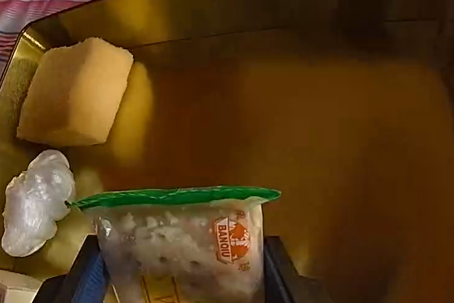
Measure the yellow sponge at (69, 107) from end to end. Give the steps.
Actual span ≈ 7.2 cm
Endpoints: (57, 146), (93, 37)
Span in the image = √((93 - 57)² + (146 - 37)²) = 115 px
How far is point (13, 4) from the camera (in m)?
0.36
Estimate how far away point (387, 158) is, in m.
0.16
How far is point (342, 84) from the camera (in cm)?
18.3
